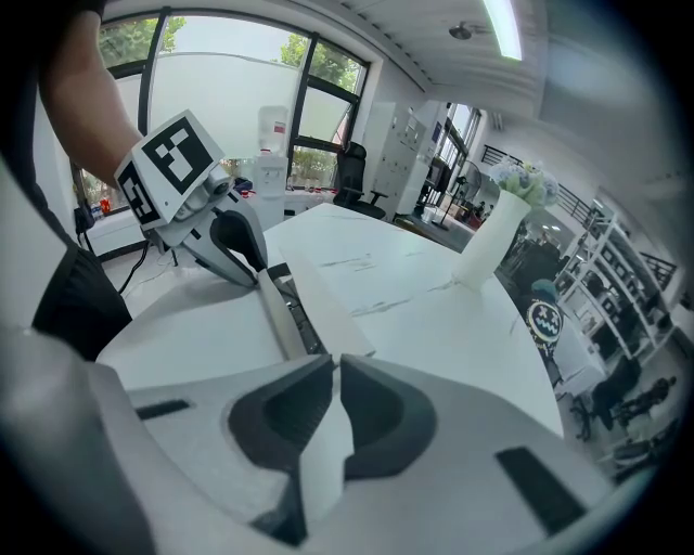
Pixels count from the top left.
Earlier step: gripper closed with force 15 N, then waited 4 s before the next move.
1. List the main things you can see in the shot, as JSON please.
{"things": ["table", "vase with flowers", "two grippers", "open white box", "office chair", "water dispenser", "windows", "shelving", "person's arm", "ceiling light"]}
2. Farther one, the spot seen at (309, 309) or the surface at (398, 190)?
the surface at (398, 190)
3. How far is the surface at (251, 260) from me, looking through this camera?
8.6 inches
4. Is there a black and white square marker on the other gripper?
Yes, the other gripper has black and white square markers on it.
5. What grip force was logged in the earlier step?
15 N
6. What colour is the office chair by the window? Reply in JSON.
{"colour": "black"}
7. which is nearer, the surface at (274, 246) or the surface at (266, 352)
the surface at (266, 352)
